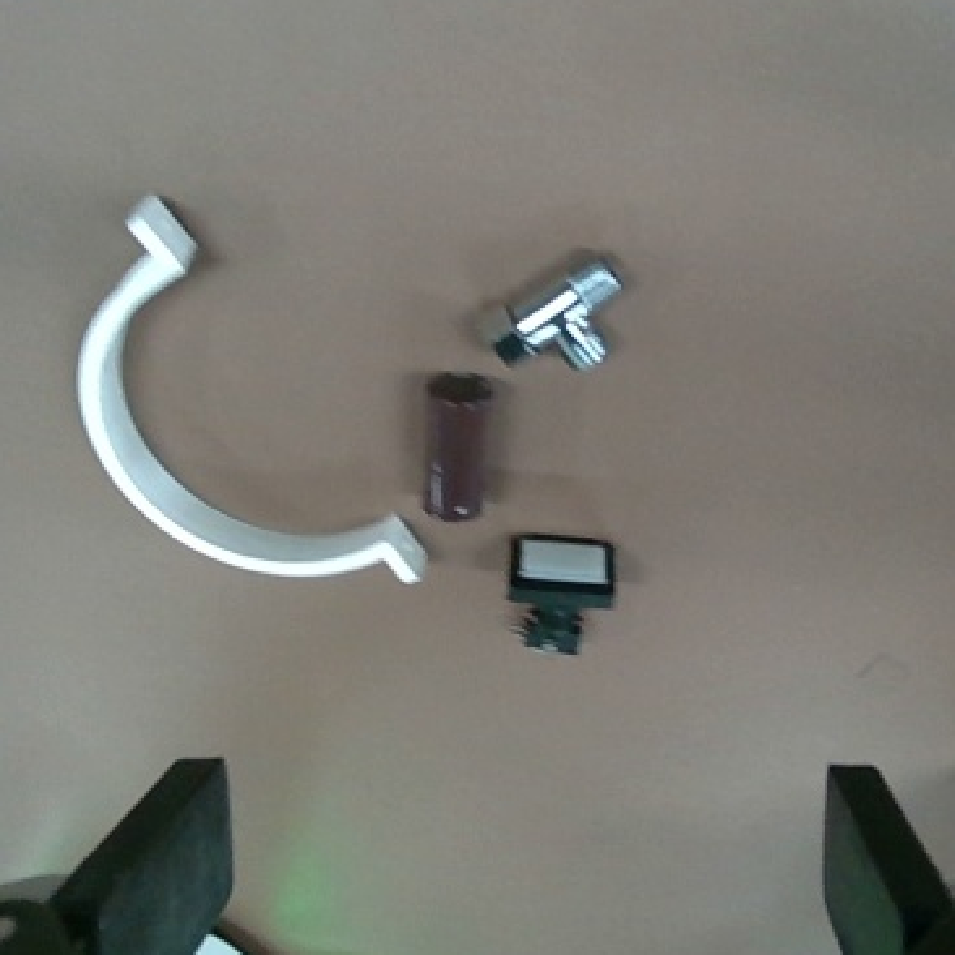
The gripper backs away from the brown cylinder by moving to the right.
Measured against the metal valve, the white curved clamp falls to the left in the image.
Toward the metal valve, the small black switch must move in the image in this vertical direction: up.
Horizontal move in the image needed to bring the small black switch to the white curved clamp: left.
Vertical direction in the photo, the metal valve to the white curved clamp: down.
